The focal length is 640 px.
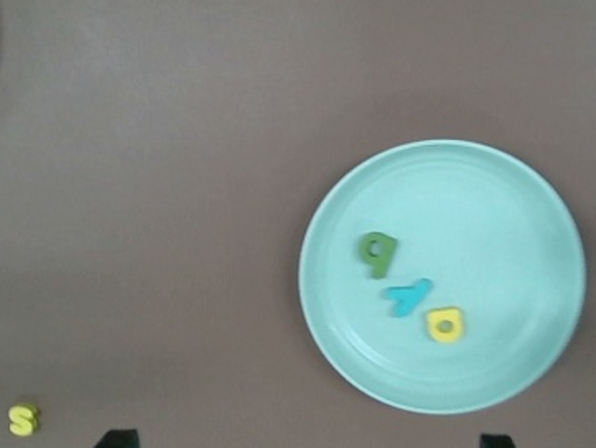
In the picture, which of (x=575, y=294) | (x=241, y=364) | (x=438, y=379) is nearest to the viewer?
(x=575, y=294)

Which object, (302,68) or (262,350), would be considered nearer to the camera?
(302,68)

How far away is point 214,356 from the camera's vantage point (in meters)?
0.51

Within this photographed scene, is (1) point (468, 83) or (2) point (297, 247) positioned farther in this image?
(2) point (297, 247)

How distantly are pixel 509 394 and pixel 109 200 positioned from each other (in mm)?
331

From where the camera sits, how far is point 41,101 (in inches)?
19.52

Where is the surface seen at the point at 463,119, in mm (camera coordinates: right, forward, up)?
(118, 445, 74)

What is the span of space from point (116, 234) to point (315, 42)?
21.0 cm

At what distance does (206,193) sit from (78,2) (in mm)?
167

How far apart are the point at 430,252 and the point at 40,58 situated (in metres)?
0.32

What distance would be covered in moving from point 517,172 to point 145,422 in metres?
0.35

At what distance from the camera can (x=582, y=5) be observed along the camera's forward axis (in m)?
0.42

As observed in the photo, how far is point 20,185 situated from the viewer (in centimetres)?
51.0

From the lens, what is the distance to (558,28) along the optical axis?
1.389 feet

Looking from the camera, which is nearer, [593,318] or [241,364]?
[593,318]

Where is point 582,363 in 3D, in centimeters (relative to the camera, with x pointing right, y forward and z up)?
(21.2, 45.8, -10.4)

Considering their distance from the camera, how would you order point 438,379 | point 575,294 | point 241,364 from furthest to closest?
1. point 241,364
2. point 438,379
3. point 575,294

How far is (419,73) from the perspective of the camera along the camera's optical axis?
44.5cm

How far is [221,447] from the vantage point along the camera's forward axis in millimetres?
519

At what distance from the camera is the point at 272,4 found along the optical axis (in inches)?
17.90

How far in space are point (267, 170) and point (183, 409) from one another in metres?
0.20

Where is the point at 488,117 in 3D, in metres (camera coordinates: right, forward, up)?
(0.135, 0.441, 0.075)

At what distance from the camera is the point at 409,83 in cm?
44.7
